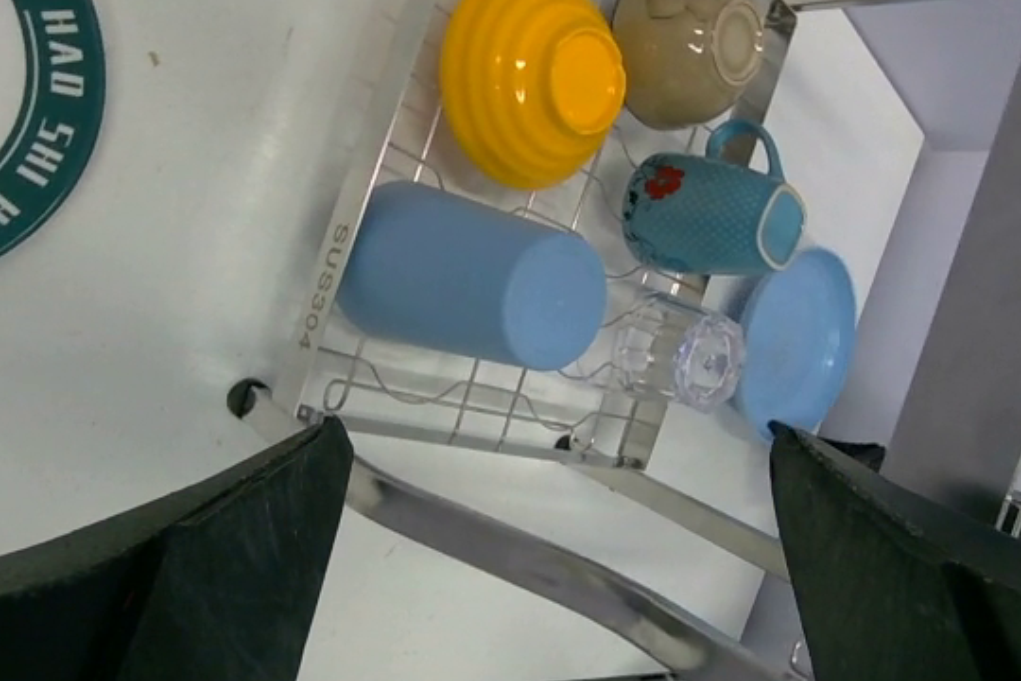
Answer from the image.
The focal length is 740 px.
To move the beige bowl near [689, 40] farther from the frame's centre, would a left or right pan of the camera help?
left
Scanning the picture right to left like Arabic text, which would you reach first, the blue cup near [473, 286] or the teal-and-white mug near [713, 214]?
the teal-and-white mug
If one sentence says the beige bowl near [689, 40] is not left of centre and another says the beige bowl near [689, 40] is not right of centre, which sentence is wrong, the second or the first?
the second
Relative to the teal-and-white mug near [713, 214], is steering to the left a move away from or toward it?
away from
